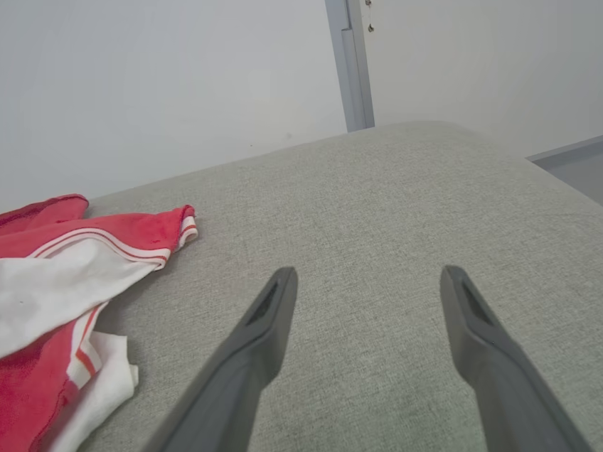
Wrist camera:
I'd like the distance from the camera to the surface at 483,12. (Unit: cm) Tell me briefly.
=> Depth: 58.1 cm.
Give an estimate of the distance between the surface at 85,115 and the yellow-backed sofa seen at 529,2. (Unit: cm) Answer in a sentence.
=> No yellow-backed sofa in view, so I can't say.
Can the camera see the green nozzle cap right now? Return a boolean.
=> false
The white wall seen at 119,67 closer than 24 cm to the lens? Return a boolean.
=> false
